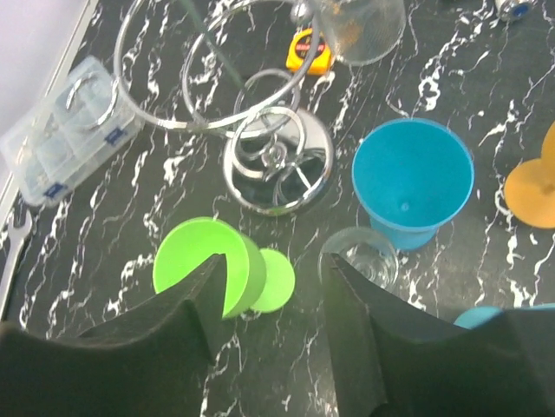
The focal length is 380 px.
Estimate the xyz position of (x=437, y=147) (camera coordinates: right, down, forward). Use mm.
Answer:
(123, -47, 288)

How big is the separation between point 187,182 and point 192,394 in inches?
17.20

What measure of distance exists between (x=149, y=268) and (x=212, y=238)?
20.5 cm

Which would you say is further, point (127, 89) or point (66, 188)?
point (127, 89)

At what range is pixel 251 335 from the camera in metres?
0.441

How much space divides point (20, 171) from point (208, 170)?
0.285 m

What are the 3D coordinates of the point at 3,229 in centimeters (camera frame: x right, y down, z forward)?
(-42.8, 3.3, 58.2)

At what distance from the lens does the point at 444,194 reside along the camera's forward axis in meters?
0.307

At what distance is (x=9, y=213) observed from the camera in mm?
588

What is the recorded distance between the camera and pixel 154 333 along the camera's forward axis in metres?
0.069

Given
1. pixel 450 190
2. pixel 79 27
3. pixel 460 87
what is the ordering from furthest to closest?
1. pixel 79 27
2. pixel 460 87
3. pixel 450 190

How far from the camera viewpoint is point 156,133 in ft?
1.790

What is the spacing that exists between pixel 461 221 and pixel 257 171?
24.1 centimetres

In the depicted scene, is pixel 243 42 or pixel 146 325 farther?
pixel 243 42

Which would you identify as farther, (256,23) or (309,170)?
(256,23)

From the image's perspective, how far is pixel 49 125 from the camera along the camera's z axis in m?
0.554

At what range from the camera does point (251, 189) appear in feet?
1.544

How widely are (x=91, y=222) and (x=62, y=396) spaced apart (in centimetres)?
55.5

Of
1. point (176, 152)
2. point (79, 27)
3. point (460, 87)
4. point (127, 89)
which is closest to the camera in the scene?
point (460, 87)

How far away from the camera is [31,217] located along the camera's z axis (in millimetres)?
567

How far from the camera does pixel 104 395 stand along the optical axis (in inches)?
2.04

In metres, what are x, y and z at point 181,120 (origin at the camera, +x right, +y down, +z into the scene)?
(-0.139, -0.128, 0.548)

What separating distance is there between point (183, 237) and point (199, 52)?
0.351m
